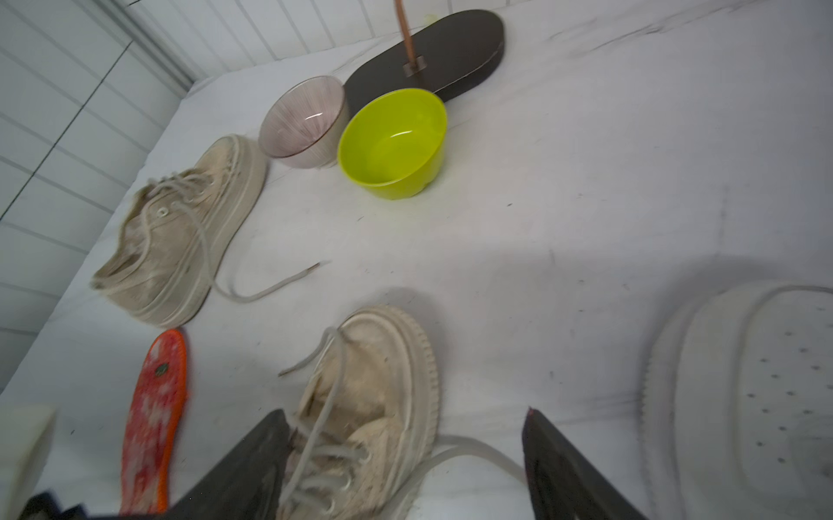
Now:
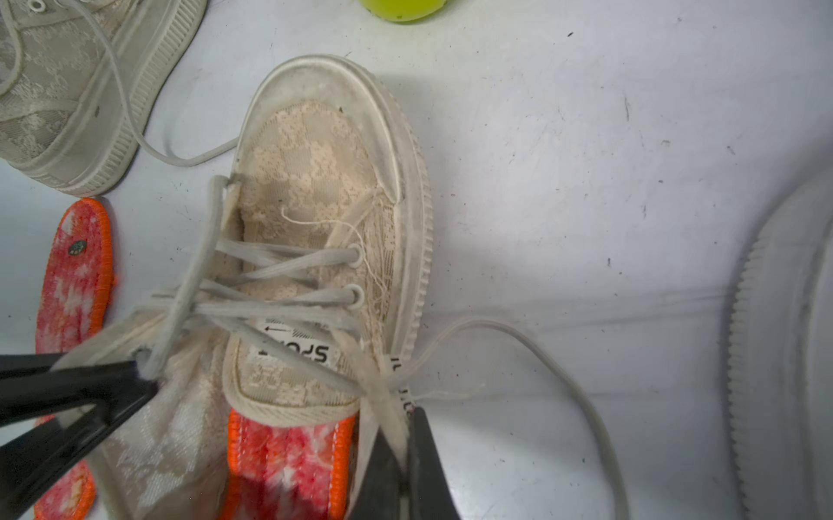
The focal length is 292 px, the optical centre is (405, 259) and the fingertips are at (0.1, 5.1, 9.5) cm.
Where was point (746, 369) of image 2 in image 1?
[652, 463]
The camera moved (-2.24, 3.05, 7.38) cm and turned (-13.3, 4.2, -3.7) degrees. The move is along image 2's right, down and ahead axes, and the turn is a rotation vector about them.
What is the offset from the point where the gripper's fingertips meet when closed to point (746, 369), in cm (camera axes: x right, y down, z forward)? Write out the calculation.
Match in image 1: (652, 463)
Lens distortion: small
Corrected for the turn = (652, 463) rotated by (13.3, -4.2, 3.7) degrees = (582, 379)
Parallax in x = 582 - 746 = -164 px
Pixels from centre = 582 - 405 = 177 px
Depth = (focal length × move right - pixels from centre × move ahead) / parallax = (292 × (-2.24) - 177 × 7.38) / (-164) = (-654.08 - 1306.26) / (-164) = -1960.34 / (-164) = 12.0 cm
Right of the camera ≈ 14.1 cm
Down from the camera ≈ 4.2 cm
Offset = (right, down, depth) - fingertips = (14.1, 4.2, 12.0) - (0.1, 5.1, 9.5) = (14.0, -0.9, 2.5) cm
Between the fingers? no
